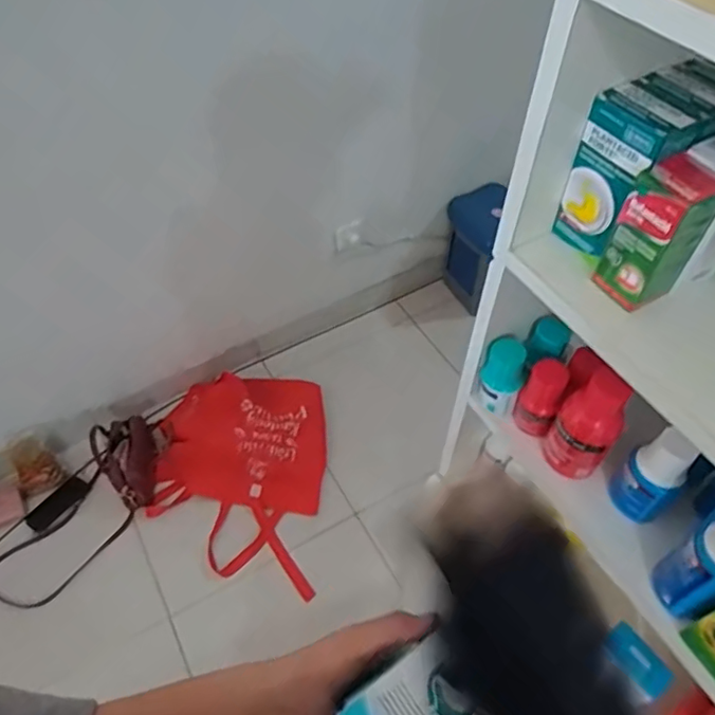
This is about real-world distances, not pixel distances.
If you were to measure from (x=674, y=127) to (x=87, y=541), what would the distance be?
59.18 inches

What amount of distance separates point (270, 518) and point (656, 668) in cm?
102.6

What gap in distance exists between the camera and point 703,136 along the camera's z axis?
0.411 m

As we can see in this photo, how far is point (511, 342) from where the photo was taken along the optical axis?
597 millimetres

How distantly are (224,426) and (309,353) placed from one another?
1.420 ft

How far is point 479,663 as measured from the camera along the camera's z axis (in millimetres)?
324

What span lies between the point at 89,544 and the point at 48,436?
12.51 inches

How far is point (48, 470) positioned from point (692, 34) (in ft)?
5.263

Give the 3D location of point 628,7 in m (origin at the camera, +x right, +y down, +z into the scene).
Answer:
(0.149, -0.192, 0.324)

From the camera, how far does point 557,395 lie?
58.4 centimetres

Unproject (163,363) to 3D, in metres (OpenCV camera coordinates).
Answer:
(-0.532, 0.015, 1.629)

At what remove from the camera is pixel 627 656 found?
64.0cm

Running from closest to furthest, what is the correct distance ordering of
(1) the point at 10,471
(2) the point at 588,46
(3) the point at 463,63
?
(2) the point at 588,46
(3) the point at 463,63
(1) the point at 10,471

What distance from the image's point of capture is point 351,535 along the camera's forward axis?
145.8cm

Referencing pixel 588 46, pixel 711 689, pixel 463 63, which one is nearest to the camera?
pixel 588 46

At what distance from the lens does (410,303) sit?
1.929 m

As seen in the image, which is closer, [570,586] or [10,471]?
[570,586]

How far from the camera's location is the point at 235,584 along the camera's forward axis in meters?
1.424

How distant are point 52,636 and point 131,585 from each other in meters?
0.189

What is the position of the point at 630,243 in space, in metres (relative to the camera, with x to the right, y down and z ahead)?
(0.198, -0.083, 0.431)

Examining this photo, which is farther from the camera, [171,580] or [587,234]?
[171,580]

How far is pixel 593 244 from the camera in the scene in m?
0.480

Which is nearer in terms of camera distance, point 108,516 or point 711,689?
point 711,689
